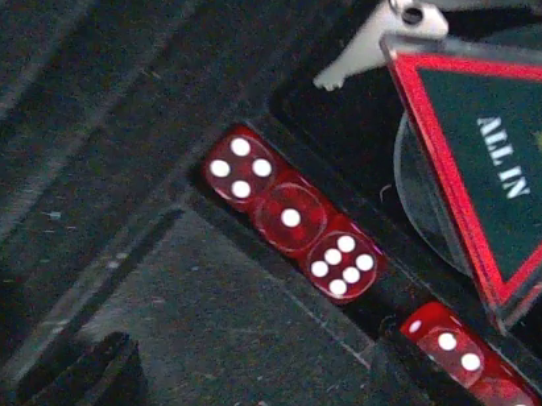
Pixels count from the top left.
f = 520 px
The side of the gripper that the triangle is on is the right.
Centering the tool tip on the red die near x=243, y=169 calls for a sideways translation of 0.003 meters to the left.
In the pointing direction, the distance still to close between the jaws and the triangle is 0.034 meters.
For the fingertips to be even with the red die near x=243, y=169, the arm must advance 0.040 meters.
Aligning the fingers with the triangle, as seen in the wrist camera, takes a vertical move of 0.029 meters up.
